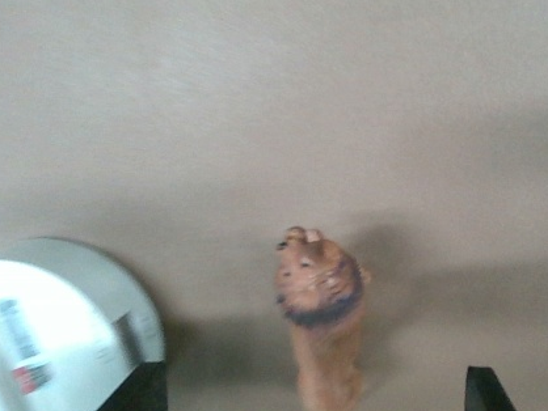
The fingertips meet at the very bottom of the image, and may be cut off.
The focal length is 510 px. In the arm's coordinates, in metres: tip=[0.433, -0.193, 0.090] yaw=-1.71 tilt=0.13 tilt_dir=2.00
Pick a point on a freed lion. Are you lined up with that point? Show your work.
Freed lion: at (320, 323)
Where the gripper would land: (336, 337)
Error right in the image ~ -0.005 m
Error up in the image ~ 0.010 m
Image right, in the arm's axes = (cos(yaw), sin(yaw)) = (cos(-1.71), sin(-1.71)) = (-0.139, -0.990)
Image up, in the arm's axes = (-sin(yaw), cos(yaw)) = (0.990, -0.139)
Move = error right * image right + error up * image up = -0.005 * (-0.139, -0.990) + 0.010 * (0.990, -0.139) = (0.011, 0.004) m
Target = tip + move = (0.433, -0.193) + (0.011, 0.004) = (0.444, -0.189) m
Length of the move = sqrt(0.011**2 + 0.004**2) = 0.012 m
Lined up (within 0.02 m)? 0.012 < 0.02, so yes
